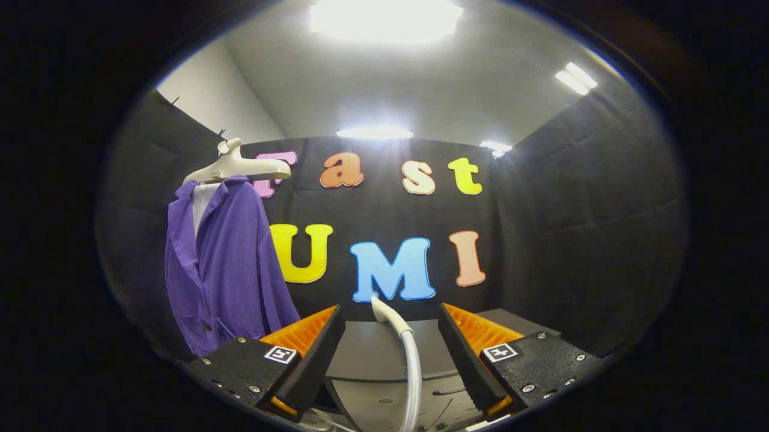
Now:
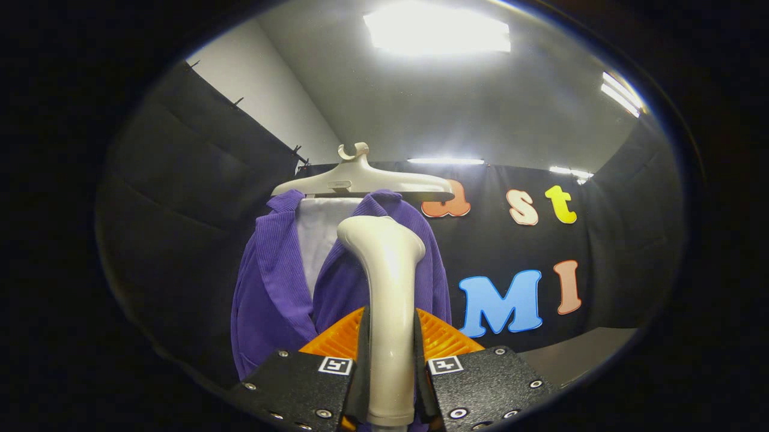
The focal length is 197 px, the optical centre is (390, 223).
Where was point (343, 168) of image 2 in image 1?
[221, 160]
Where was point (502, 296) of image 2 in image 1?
[390, 262]
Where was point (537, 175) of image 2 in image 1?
[443, 147]
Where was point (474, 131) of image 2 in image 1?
[403, 105]
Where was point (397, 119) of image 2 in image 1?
[325, 93]
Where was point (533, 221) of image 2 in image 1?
[428, 190]
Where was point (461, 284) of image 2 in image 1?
[352, 249]
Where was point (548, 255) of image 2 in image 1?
[444, 225]
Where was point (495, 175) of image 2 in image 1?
[396, 147]
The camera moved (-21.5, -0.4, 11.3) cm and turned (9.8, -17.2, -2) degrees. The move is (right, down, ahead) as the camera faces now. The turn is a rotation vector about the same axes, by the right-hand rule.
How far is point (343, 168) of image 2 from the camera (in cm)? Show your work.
Match in image 1: (221, 160)
Lens distortion: too large to triangulate
Depth ≈ 36.8 cm
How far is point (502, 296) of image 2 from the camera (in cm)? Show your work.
Match in image 1: (390, 262)
Lens distortion: too large to triangulate
Depth ≈ 64.6 cm
